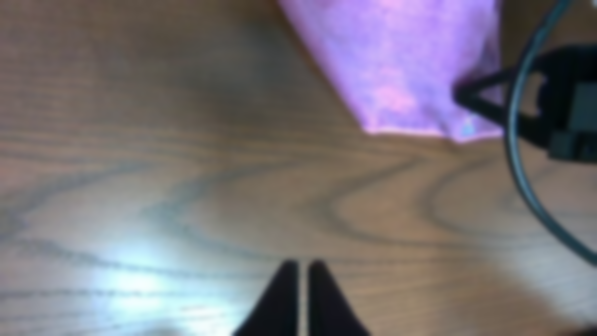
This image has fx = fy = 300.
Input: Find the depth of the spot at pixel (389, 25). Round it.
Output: 21 cm
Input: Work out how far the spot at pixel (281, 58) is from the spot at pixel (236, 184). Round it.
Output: 10 cm
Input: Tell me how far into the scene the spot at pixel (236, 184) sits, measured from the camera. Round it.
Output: 21 cm
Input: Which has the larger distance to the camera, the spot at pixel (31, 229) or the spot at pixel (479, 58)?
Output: the spot at pixel (479, 58)
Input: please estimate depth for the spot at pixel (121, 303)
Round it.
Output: 19 cm
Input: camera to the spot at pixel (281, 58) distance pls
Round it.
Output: 22 cm
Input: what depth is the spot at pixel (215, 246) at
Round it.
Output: 21 cm
